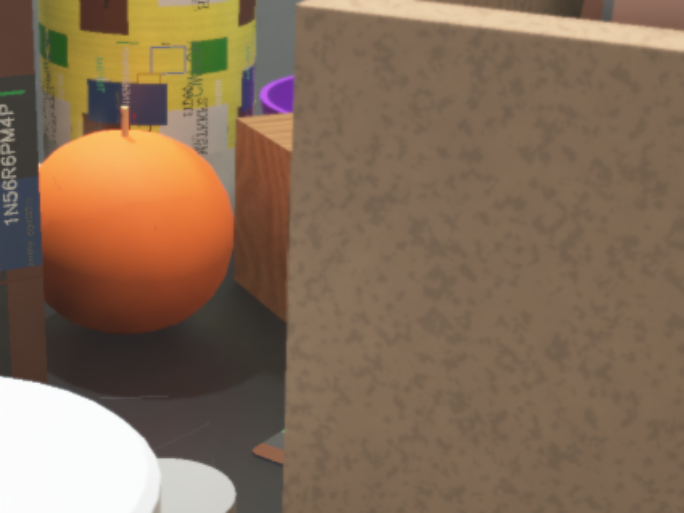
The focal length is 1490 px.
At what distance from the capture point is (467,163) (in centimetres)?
21.5

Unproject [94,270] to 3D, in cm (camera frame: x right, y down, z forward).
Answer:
(-8.1, 0.5, 49.0)

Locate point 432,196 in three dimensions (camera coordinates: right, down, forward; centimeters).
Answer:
(1.3, -0.9, 21.9)

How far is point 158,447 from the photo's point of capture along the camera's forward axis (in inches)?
17.63

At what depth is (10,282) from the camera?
1.359ft

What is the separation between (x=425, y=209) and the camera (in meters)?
0.220

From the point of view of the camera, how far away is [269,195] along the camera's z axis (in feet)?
1.772

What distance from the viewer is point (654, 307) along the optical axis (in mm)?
210

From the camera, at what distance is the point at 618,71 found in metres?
0.202

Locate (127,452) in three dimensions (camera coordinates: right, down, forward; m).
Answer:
(-0.034, 0.031, 0.238)

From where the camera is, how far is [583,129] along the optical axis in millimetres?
207

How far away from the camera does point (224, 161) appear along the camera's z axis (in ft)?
1.989
